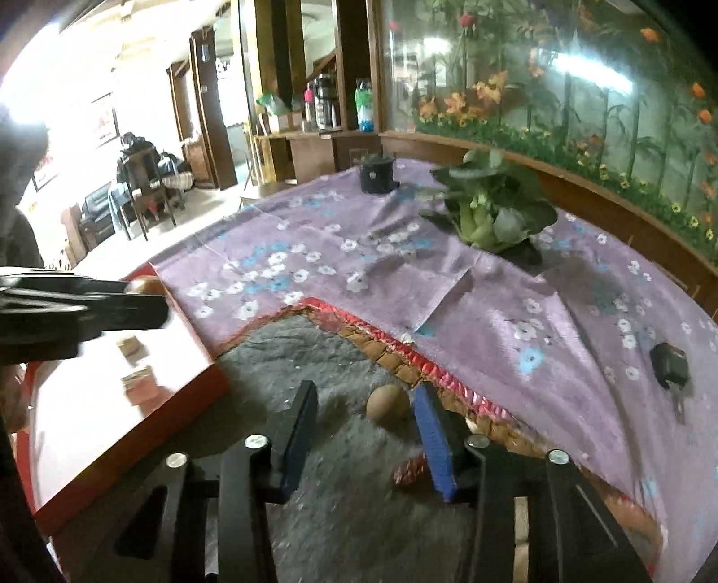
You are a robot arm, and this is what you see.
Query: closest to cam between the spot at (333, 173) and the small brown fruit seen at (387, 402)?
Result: The small brown fruit seen at (387, 402).
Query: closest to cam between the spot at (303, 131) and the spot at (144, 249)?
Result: The spot at (303, 131).
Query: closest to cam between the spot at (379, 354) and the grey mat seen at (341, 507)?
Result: The grey mat seen at (341, 507).
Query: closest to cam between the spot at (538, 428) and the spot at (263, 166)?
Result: The spot at (538, 428).
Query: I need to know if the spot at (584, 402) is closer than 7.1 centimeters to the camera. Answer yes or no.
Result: No.
